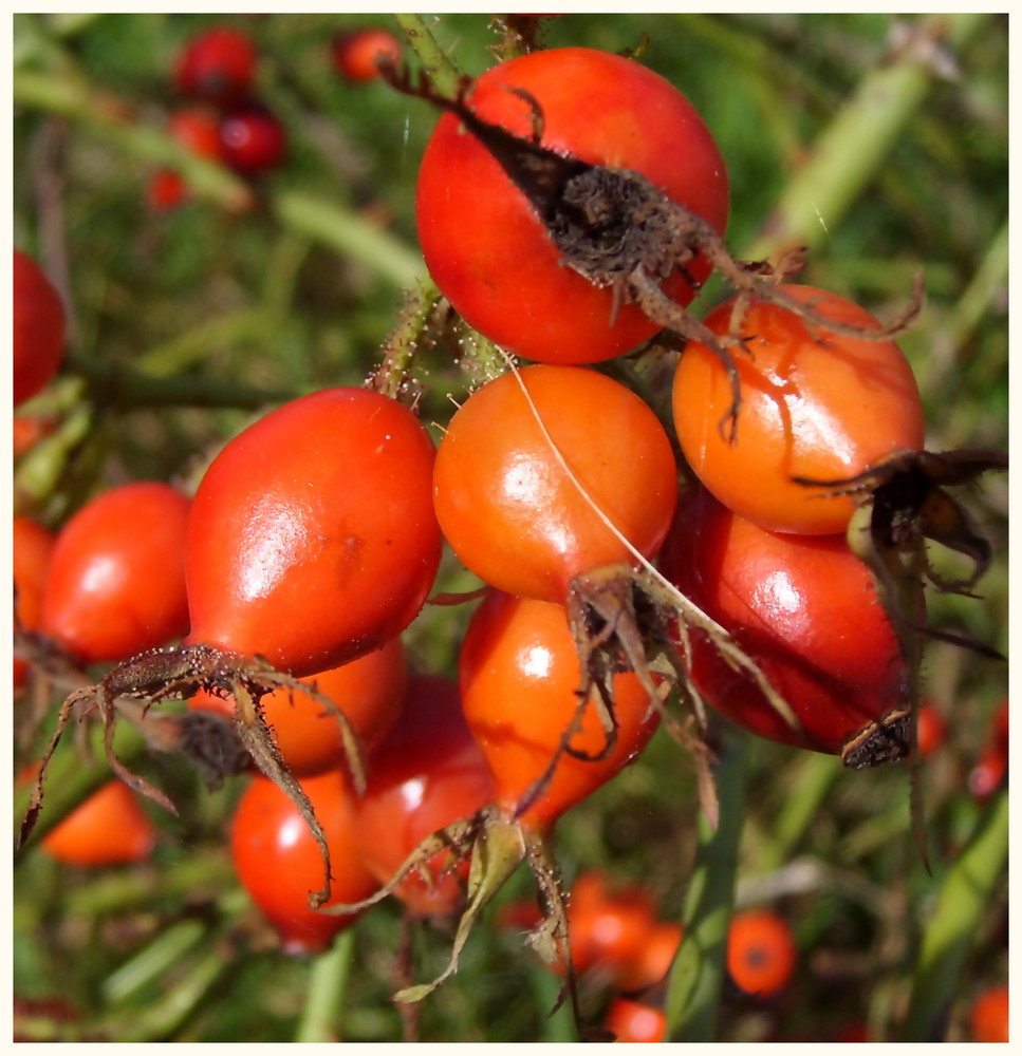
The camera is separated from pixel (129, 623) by 13.9 centimetres.
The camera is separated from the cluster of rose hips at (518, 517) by 10.5 centimetres.
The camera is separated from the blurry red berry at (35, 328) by 14.6 centimetres.
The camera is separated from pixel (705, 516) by 11.3 centimetres.
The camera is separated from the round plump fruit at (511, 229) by 10.2 centimetres.
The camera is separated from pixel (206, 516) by 11.0 centimetres.
